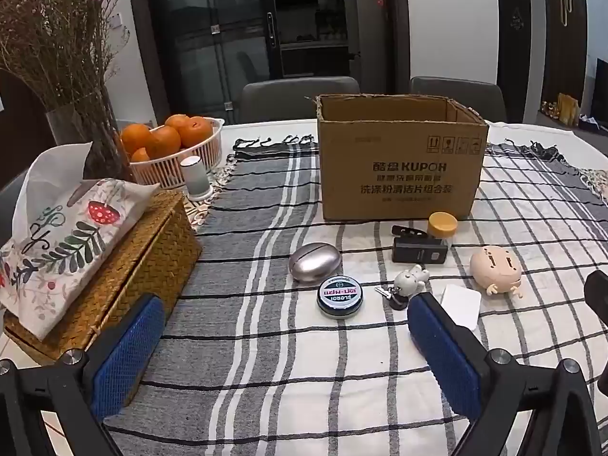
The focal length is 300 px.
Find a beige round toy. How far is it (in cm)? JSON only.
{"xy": [496, 268], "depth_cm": 26.3}
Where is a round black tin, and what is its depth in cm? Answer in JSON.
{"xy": [340, 296], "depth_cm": 29.3}
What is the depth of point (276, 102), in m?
0.832
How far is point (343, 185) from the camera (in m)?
0.379
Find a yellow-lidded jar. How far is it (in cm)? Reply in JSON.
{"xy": [443, 227], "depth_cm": 32.7}
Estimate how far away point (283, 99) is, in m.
0.828
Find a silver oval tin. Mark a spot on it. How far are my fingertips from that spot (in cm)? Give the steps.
Where the fingertips would meet: pixel (285, 288), depth: about 13.1 cm
Silver oval tin: pixel (314, 262), depth: about 32.8 cm
Ahead = object depth - fingertip depth = 32.8 - 13.1 = 19.7 cm
Right of the fingertips: about 3.3 cm
Down from the fingertips: about 2.3 cm
Straight-line distance = sqrt(ahead^2 + right^2 + down^2) = sqrt(19.7^2 + 3.3^2 + 2.3^2) = 20.1 cm
